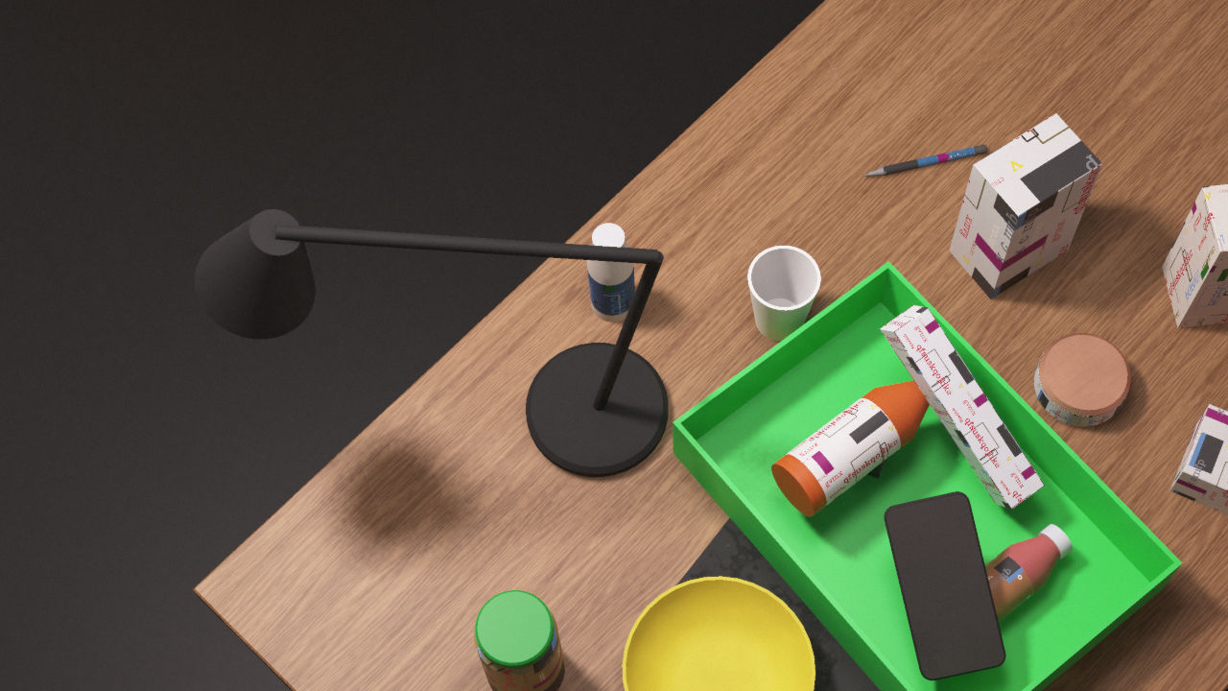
Query: What distance is the pen located at [930, 160] from the camera at in cm?
Result: 186
Query: How far away does the can located at [1082, 379] sit from the point where this was shot in cm?
Result: 172
Query: depth of the bottle located at [850, 446]
[cm]
Result: 163
Query: Check whether the distance from the camera to the jar located at [519, 643] exceeds 200 centimetres.
Result: No
